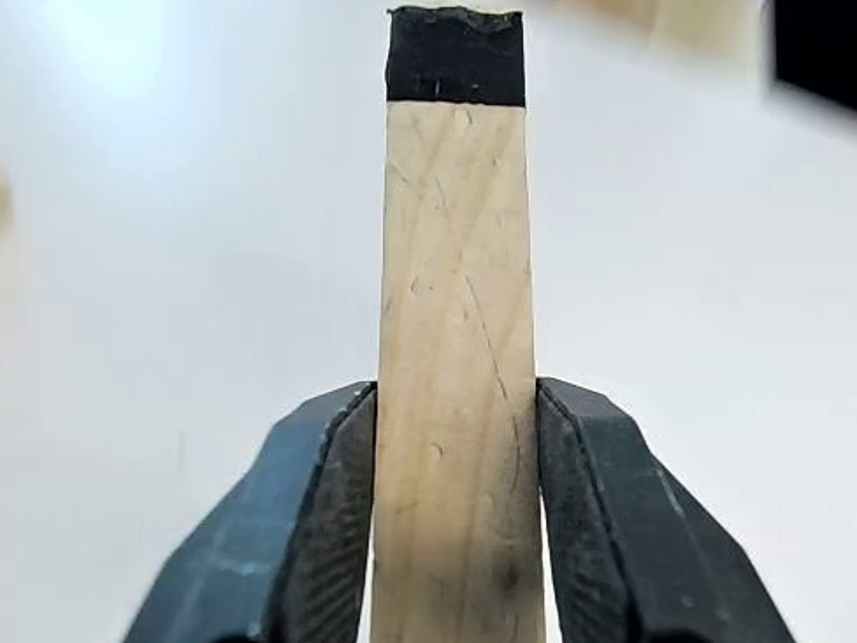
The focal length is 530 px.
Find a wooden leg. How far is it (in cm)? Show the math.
Position in the image: (462, 343)
Edge pixels: (378, 393), (534, 393)
Span in pixels = 534 - 378 = 156 px
Real span ~ 2.8 cm
Depth = focal length * real span / span in pixels = 530 * 2.8 / 156 = 9.5 cm
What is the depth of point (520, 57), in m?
0.113
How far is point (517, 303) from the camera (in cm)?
10.1
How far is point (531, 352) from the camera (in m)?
0.099
